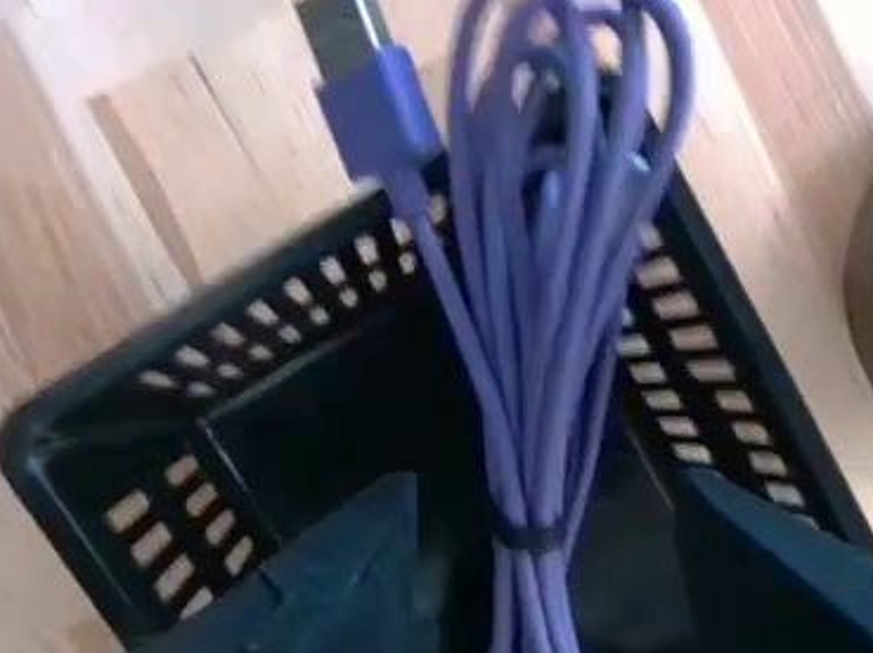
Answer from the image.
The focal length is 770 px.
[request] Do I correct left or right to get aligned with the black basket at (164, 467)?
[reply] The black basket at (164, 467)? left.
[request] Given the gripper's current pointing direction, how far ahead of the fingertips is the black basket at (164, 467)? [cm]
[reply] Close to 3.2 cm.
